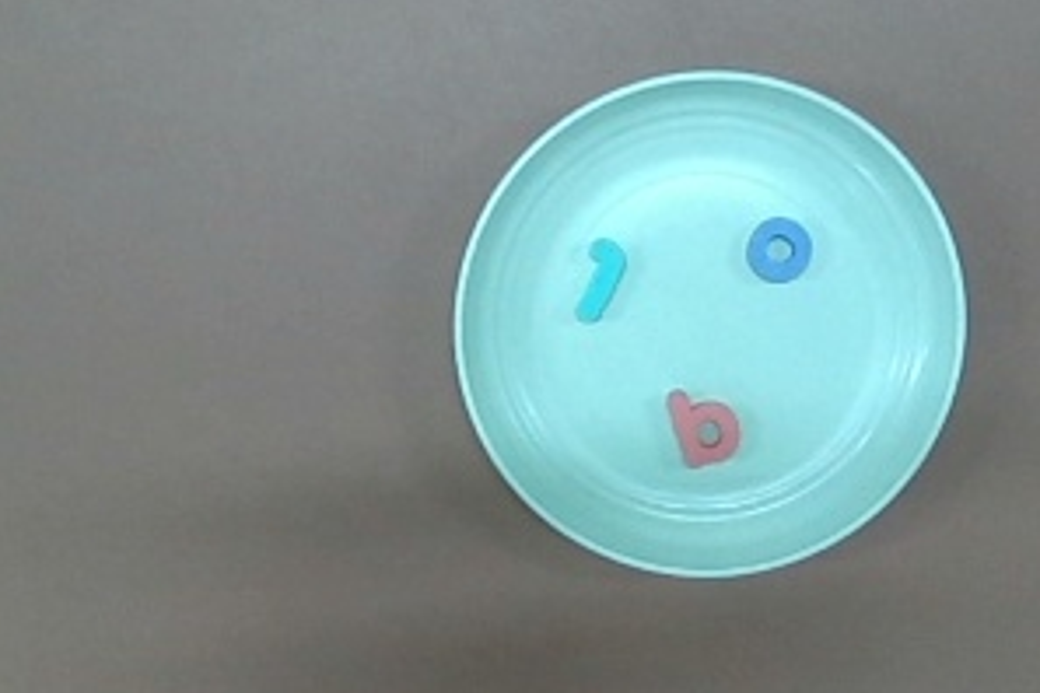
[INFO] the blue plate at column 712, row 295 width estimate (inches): 7.7
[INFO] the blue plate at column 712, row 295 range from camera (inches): 21.3
